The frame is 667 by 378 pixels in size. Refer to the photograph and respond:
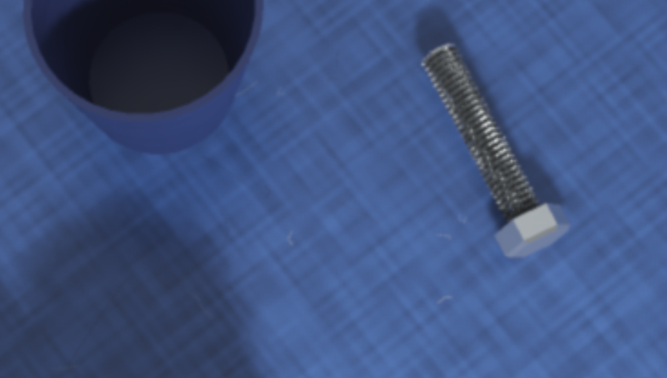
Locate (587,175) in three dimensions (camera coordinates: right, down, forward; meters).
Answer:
(0.102, -0.005, 0.919)

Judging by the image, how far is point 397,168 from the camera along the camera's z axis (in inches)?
36.21

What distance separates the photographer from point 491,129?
90.6cm

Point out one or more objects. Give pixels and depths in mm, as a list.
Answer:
- cup (146,20): 932 mm
- bolt (495,159): 902 mm

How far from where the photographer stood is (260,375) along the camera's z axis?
0.897m

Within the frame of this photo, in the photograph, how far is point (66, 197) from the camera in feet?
3.006

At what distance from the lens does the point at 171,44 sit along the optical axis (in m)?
0.930

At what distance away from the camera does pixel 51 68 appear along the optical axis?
2.789ft

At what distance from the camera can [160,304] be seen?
0.904m

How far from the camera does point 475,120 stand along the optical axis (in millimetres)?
905
